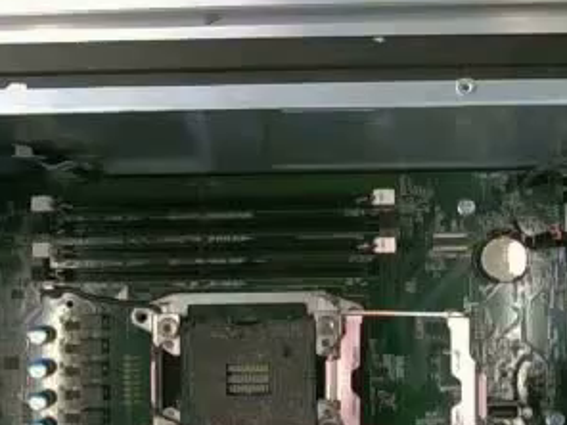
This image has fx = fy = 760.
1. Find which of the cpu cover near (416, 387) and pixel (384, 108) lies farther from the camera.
the cpu cover near (416, 387)
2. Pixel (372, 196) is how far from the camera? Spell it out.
thirteen inches
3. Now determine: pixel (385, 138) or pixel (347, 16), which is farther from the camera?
pixel (347, 16)
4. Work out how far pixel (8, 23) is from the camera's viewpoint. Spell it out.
fourteen inches
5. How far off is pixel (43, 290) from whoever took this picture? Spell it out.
thirteen inches
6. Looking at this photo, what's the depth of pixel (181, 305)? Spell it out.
thirteen inches
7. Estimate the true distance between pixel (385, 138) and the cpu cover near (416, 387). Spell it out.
five inches
